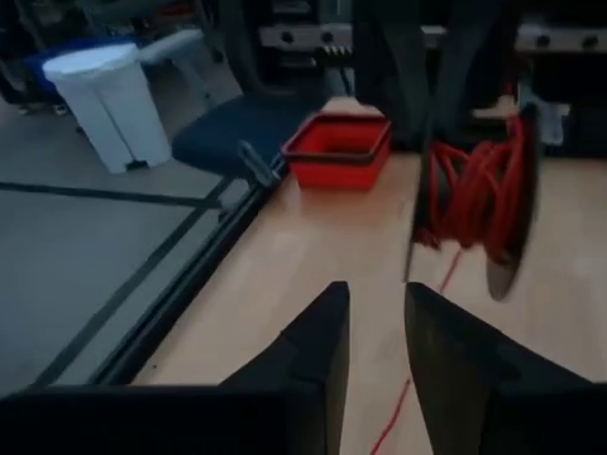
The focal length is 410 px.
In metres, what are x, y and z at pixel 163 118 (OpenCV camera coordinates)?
(-0.968, -0.764, 2.957)

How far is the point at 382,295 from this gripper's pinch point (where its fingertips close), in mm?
257

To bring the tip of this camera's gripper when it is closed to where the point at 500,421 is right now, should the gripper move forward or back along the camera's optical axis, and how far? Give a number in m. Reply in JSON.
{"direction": "back", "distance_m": 0.054}

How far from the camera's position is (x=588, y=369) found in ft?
0.866

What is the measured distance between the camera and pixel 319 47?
0.214 metres

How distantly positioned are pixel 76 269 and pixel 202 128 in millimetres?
917

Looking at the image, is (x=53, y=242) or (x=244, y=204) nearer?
(x=244, y=204)

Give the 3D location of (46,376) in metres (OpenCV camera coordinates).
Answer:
(-0.835, 0.485, 1.401)

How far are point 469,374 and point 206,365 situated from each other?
305 mm

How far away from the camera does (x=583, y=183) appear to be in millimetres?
417

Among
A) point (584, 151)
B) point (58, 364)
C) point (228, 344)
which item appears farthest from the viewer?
point (58, 364)

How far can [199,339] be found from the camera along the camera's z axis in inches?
14.17

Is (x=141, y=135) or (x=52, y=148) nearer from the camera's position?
(x=141, y=135)

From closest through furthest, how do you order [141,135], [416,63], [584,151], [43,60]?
[416,63]
[584,151]
[141,135]
[43,60]

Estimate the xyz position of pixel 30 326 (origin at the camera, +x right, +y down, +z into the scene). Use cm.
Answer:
(-100.8, 37.0, 160.4)

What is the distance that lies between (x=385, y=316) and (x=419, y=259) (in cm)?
7.5

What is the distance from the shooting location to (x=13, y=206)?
7.872ft

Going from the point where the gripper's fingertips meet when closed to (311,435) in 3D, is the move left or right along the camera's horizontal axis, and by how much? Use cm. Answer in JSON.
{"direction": "left", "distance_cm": 1.9}

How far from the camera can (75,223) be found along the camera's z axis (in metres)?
2.139

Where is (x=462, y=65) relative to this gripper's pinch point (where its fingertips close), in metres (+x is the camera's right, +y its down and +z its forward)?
(0.039, -0.081, 0.039)

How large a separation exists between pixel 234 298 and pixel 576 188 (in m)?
0.373

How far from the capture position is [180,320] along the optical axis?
382 millimetres

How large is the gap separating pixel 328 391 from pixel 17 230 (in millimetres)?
2572

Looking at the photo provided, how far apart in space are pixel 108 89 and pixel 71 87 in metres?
0.170

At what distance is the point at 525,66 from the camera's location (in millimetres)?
196

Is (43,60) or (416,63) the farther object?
(43,60)

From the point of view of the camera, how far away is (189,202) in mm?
2090
